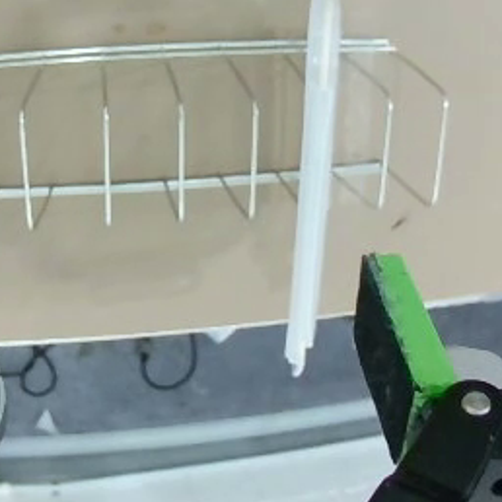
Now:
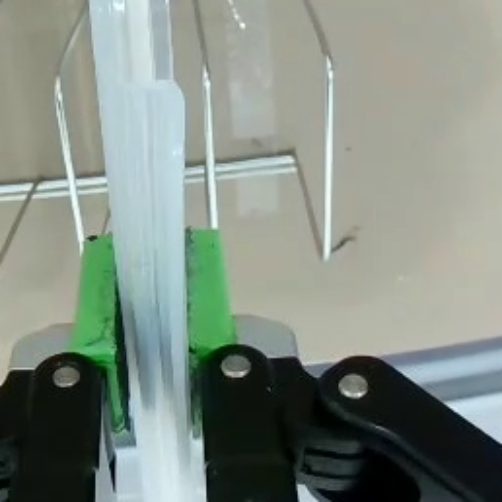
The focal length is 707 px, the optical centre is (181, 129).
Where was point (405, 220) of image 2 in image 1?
[437, 206]
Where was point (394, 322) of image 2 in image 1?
[426, 276]
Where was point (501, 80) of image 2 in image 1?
[495, 120]
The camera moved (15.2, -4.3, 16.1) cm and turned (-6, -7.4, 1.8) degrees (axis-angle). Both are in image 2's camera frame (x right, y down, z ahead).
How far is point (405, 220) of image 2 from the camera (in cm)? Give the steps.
Same point in image 1: (437, 206)
Lens distortion: too large to triangulate
Estimated depth ≈ 31.2 cm
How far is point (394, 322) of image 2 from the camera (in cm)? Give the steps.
Same point in image 1: (426, 276)
Lens distortion: too large to triangulate
Estimated depth ≈ 33.4 cm
